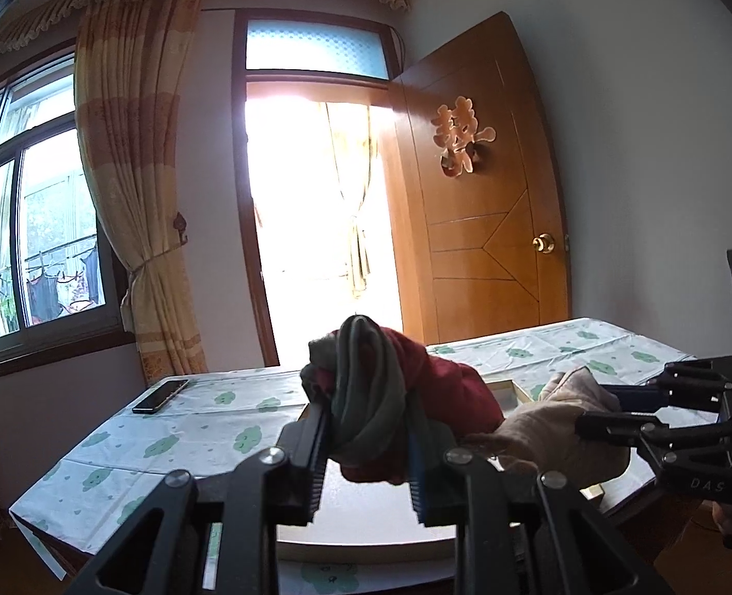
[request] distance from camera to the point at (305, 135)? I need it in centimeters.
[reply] 268.0 centimeters.
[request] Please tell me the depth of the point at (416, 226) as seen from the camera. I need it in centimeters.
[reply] 141.4 centimeters.
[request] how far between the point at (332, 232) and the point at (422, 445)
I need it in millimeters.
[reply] 2940 millimeters.
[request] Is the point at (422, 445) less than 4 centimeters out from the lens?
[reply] No.
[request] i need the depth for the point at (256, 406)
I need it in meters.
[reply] 0.478 meters.
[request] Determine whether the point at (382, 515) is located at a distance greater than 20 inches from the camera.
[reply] No.
